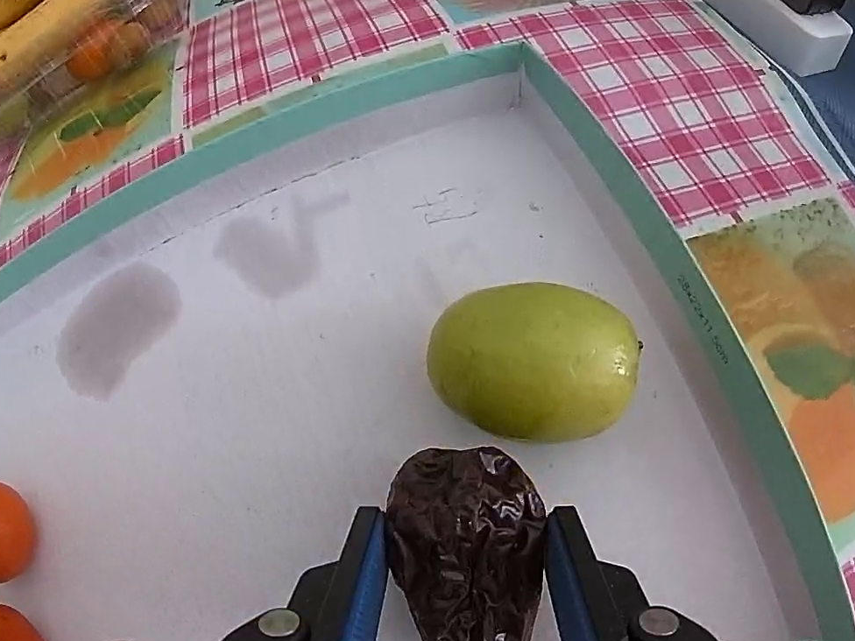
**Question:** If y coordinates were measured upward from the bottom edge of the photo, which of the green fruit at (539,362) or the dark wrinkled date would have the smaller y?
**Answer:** the dark wrinkled date

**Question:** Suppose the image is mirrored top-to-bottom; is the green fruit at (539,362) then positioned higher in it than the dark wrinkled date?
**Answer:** no

